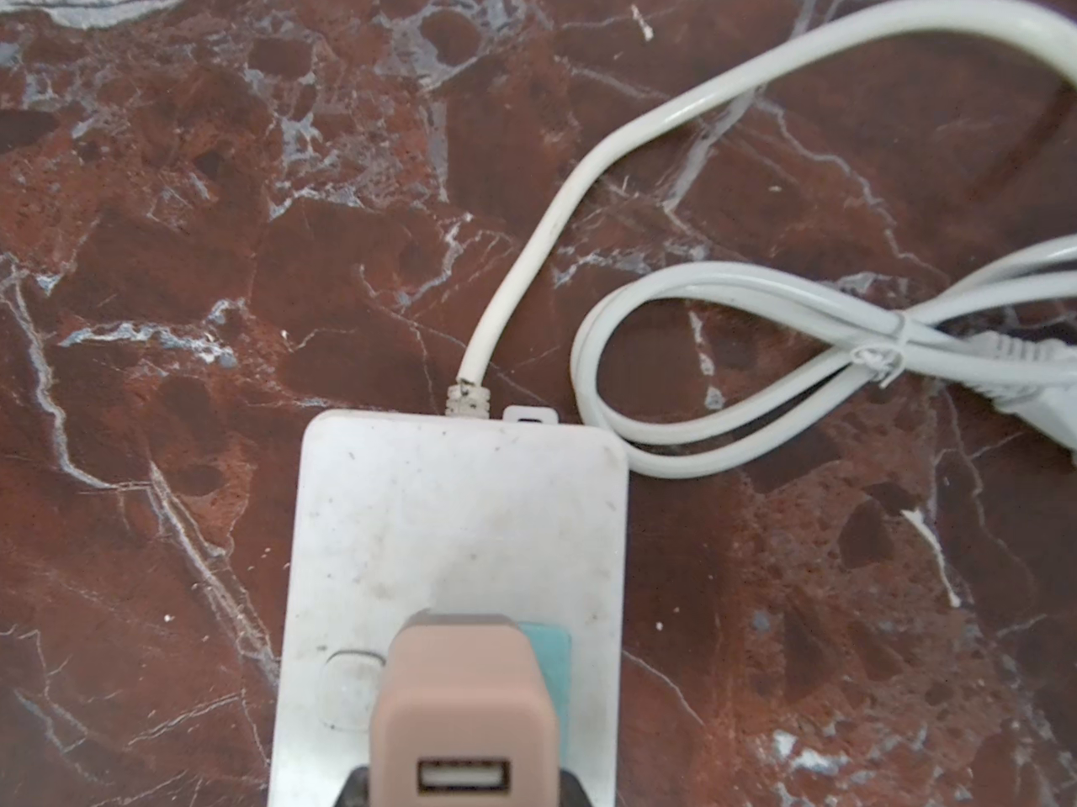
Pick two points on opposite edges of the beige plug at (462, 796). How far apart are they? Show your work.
Actual size ≈ 2.5 cm
Endpoints: (369, 796), (558, 796)
Size in the image = 558 - 369 = 189 px
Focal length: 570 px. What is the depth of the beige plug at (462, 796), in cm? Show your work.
Distance from the camera = focal length * actual size / size in the image = 570 * 2.5 / 189 = 7.5 cm
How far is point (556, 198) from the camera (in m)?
0.166
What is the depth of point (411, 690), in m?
0.078
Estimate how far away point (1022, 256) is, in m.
0.152
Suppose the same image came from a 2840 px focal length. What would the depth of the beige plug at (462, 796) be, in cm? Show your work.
Distance from the camera = focal length * actual size / size in the image = 2840 * 2.5 / 189 = 37.6 cm
